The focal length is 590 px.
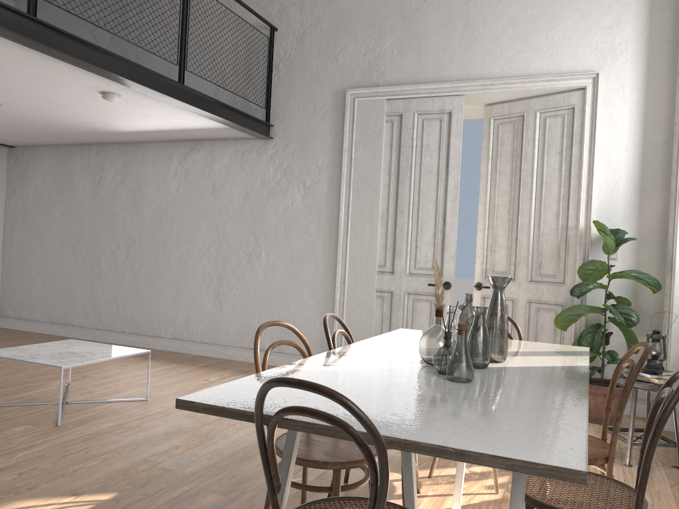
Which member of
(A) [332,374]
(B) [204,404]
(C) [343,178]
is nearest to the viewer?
(B) [204,404]

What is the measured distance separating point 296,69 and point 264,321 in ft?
8.99

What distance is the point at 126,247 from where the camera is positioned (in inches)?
283

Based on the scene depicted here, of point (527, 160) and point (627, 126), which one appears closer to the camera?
point (627, 126)

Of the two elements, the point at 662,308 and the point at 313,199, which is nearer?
the point at 662,308

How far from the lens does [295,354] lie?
6257mm

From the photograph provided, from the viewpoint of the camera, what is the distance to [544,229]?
544 centimetres

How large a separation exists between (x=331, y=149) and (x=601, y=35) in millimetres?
2691

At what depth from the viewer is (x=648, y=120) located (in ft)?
16.3

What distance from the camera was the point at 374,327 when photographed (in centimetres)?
595

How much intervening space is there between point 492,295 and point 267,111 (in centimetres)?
431

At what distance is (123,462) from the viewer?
3.28m

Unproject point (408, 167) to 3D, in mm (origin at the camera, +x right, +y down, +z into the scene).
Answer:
(679, -913, 5820)

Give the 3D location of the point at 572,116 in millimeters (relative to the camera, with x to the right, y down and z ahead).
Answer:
(2092, -1281, 5278)

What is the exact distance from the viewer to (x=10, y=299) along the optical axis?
7968mm

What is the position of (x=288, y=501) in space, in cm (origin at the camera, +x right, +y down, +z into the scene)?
(-25, 119, 289)

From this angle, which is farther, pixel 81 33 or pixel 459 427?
pixel 81 33

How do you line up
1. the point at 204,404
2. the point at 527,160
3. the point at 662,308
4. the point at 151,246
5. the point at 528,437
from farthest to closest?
1. the point at 151,246
2. the point at 527,160
3. the point at 662,308
4. the point at 204,404
5. the point at 528,437

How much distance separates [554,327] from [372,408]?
4.07 m

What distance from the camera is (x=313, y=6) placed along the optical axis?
6237mm

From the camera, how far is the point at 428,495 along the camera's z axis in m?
3.05

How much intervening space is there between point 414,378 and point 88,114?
15.9 feet

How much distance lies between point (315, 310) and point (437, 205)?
167 cm
